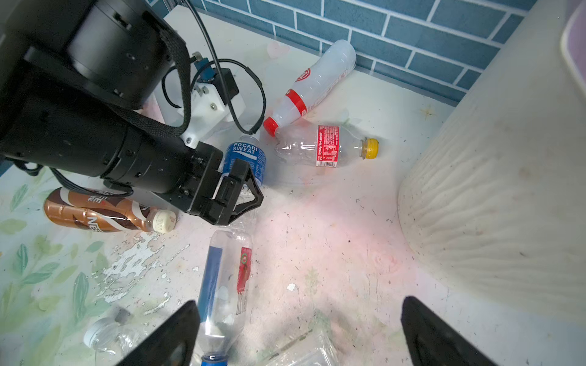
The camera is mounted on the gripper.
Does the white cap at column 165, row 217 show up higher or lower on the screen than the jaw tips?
higher
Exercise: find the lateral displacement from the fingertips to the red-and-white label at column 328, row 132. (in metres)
right: 0.047 metres
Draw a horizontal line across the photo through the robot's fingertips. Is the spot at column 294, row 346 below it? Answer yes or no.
yes
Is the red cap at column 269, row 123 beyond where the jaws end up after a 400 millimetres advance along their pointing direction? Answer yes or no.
no
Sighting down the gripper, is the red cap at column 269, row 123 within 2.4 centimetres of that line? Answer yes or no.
no
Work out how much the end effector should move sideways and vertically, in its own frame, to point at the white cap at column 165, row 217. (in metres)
left: 0.202 metres, down: 0.089 metres
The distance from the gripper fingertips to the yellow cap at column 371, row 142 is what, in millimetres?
~284 millimetres
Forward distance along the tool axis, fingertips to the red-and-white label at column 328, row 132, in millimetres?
~254 millimetres
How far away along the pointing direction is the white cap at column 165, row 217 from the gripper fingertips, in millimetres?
~200 millimetres
